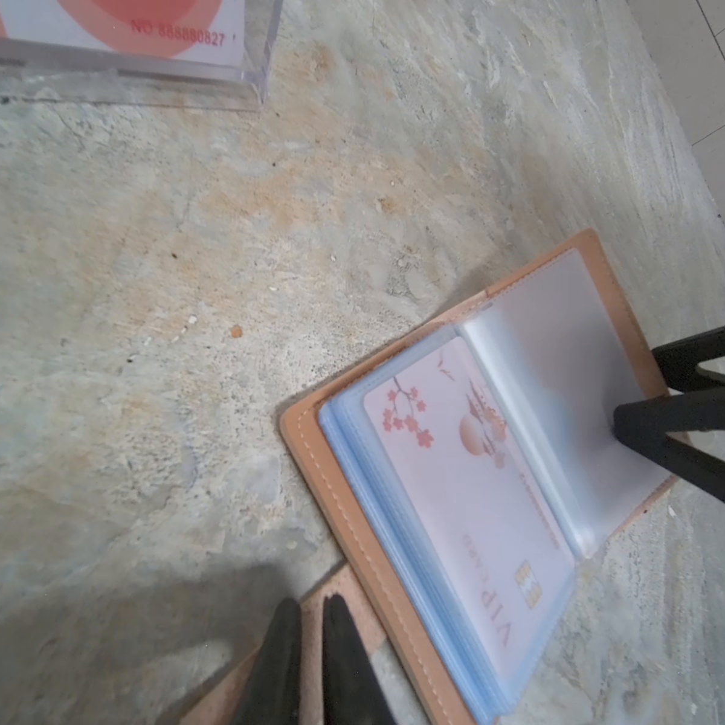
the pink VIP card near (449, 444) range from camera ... 13.1 cm
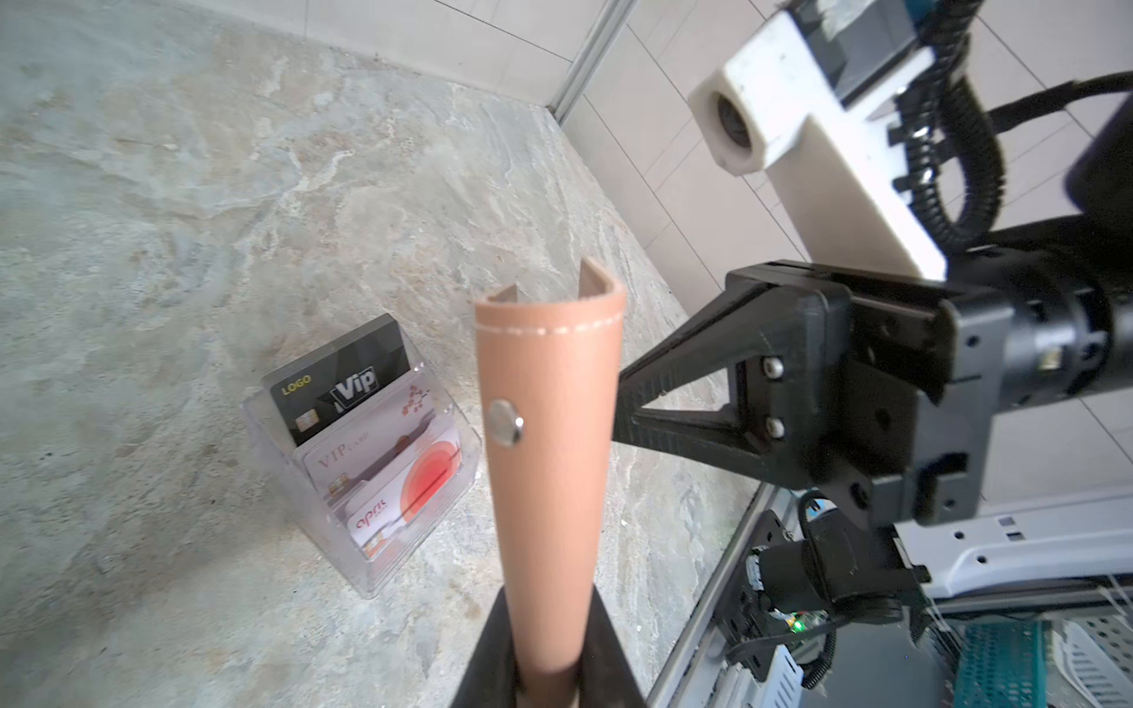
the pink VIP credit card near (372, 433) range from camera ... 23.9 cm
